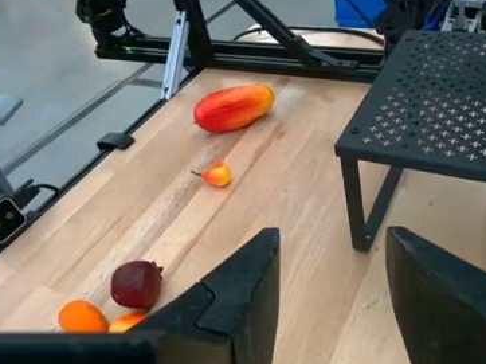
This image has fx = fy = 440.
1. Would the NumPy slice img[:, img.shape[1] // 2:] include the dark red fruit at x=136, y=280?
no
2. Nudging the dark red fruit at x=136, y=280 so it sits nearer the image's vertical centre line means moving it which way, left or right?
right
